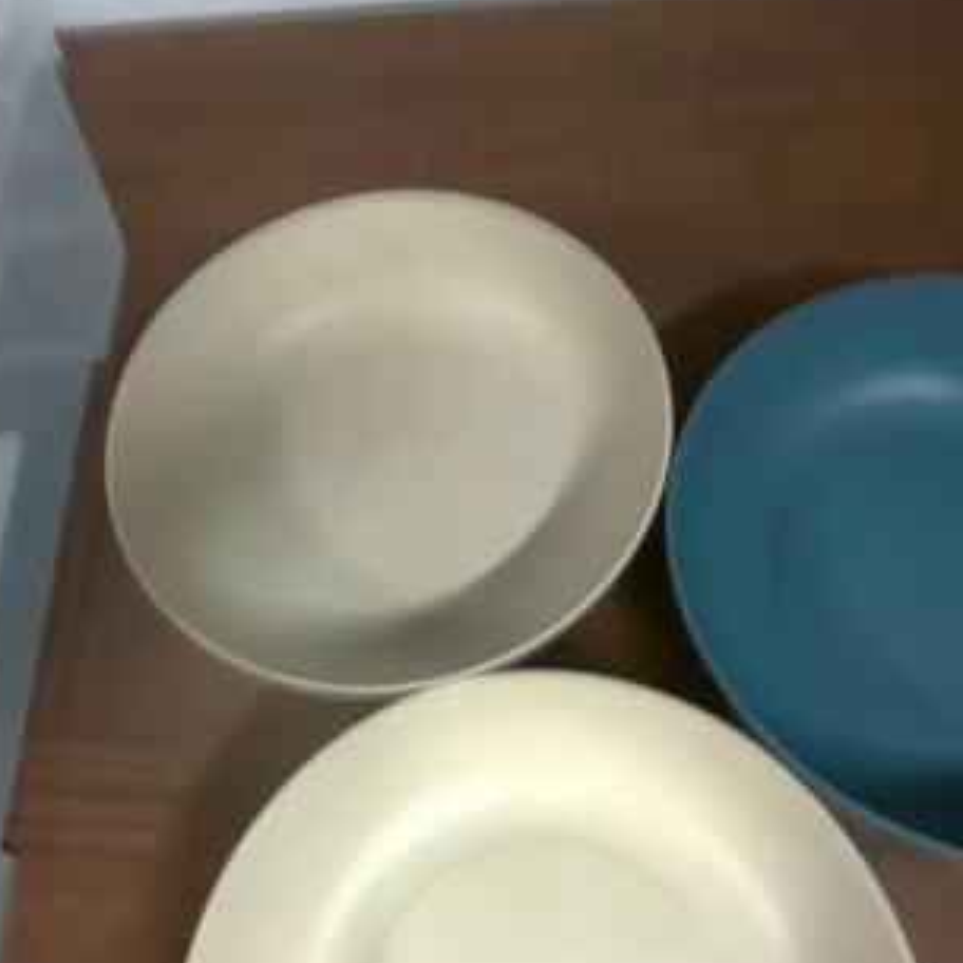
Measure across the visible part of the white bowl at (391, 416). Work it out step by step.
Physical size ≈ 20.3 cm
Opposite edges: (111, 511), (664, 372)
Apparent size = √((664 − 111)² + (511 − 372)²) = 570 px
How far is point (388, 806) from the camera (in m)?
0.321
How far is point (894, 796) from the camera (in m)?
0.323
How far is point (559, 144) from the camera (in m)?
0.490
